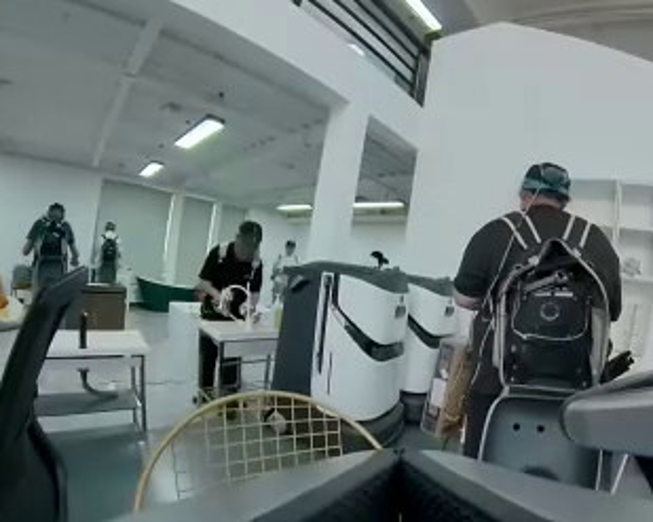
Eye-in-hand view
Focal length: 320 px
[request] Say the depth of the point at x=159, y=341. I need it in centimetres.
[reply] 425.9 centimetres
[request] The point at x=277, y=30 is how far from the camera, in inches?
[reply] 75.2 inches
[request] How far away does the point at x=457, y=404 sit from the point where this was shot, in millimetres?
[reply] 1879 millimetres
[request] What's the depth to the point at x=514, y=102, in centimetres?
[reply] 224.6 centimetres
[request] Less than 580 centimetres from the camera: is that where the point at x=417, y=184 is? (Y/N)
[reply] Y
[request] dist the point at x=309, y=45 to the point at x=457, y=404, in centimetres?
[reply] 269.5 centimetres
